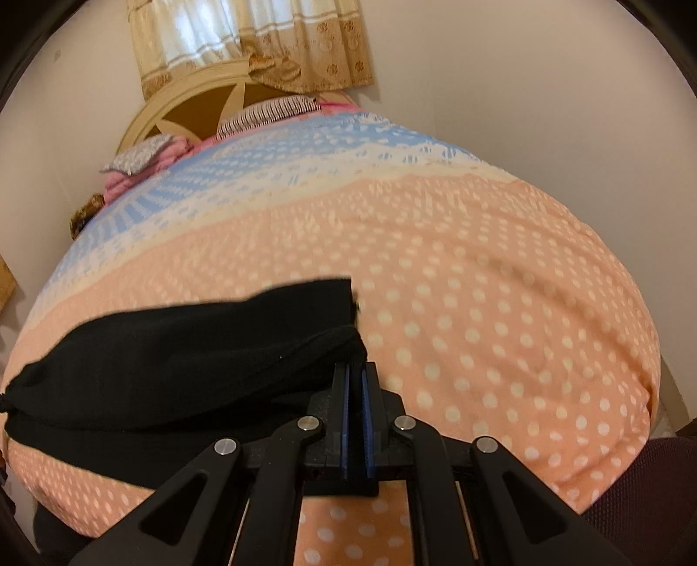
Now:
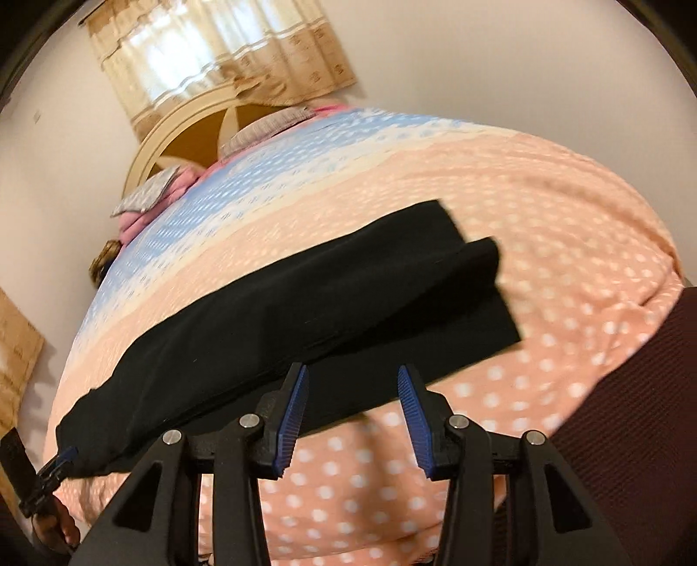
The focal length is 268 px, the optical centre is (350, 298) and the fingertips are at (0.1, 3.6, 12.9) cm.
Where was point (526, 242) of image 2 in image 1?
[444, 366]
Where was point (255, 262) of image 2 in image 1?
[163, 292]
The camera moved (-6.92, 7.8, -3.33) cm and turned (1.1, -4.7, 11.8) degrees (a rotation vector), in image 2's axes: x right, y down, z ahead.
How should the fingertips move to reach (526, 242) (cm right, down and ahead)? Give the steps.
In image 1: (444, 366)
Lens distortion: too large to triangulate
Depth ~ 18.5 cm
Right of the camera ~ 14.8 cm
Down from the camera ~ -4.7 cm
Offset = (right, down, depth) - fingertips = (14.8, -4.7, 18.5) - (0.1, 3.6, 12.9) = (14.7, -8.3, 5.6) cm
Between the fingers? no
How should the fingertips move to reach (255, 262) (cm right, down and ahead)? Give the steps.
In image 1: (163, 292)
Lens distortion: too large to triangulate
Depth ~ 31.6 cm
Right of the camera ~ -11.8 cm
Down from the camera ~ -4.5 cm
Offset = (right, down, depth) - fingertips = (-11.8, -4.5, 31.6) - (0.1, 3.6, 12.9) = (-11.9, -8.1, 18.7) cm
Between the fingers? no
